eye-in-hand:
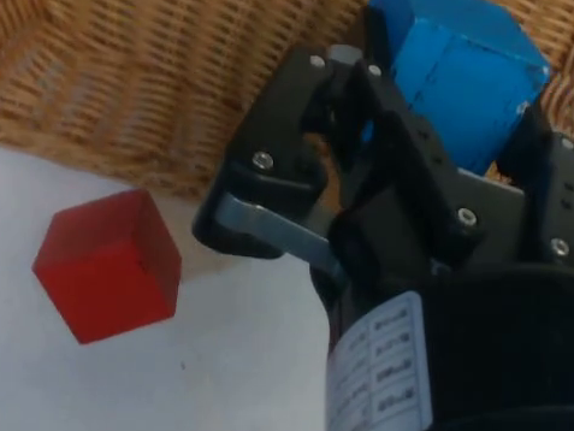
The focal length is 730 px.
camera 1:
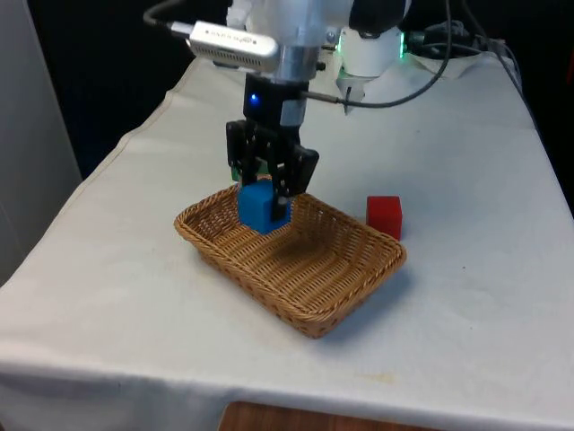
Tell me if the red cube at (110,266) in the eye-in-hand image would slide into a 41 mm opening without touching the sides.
nope
